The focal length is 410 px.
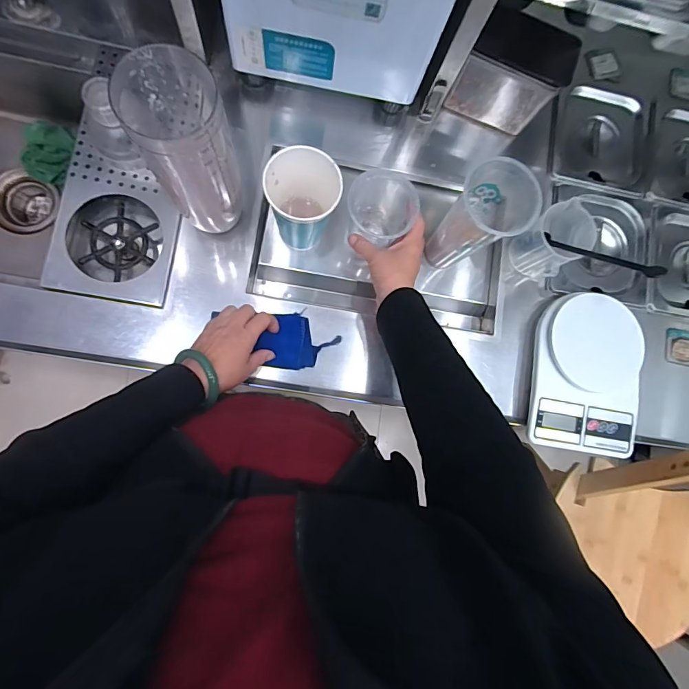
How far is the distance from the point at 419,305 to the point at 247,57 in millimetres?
377

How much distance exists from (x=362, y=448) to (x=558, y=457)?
3.788 ft

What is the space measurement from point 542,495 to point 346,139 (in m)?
0.575

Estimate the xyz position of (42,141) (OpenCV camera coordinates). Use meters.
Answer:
(-0.483, -0.324, 0.649)

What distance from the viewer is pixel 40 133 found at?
0.642 m

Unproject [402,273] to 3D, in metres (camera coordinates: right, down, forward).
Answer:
(0.067, -0.082, 0.465)

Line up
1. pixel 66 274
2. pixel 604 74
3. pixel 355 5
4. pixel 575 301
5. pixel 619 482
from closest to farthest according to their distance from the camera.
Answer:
pixel 355 5 < pixel 66 274 < pixel 575 301 < pixel 604 74 < pixel 619 482

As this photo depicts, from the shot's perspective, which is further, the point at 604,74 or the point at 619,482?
the point at 619,482

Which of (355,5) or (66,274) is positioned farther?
(66,274)

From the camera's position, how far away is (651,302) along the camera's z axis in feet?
1.967

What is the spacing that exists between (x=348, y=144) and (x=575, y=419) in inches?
21.05

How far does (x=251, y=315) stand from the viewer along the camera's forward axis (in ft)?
1.592

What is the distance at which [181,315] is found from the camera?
1.738 ft

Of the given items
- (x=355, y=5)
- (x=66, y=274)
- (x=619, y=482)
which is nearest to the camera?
(x=355, y=5)

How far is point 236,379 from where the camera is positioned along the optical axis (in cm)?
45.7

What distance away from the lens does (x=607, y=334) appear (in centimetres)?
55.0

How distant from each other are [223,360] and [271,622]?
1.036 feet

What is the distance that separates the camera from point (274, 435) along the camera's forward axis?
1.171 ft

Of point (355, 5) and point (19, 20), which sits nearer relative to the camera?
point (355, 5)

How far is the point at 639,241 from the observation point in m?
0.606

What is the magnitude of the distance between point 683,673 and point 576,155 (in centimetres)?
123.5

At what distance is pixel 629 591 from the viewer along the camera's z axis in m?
0.721

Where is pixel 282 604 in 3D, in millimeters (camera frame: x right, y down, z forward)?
(-26, 110, 171)
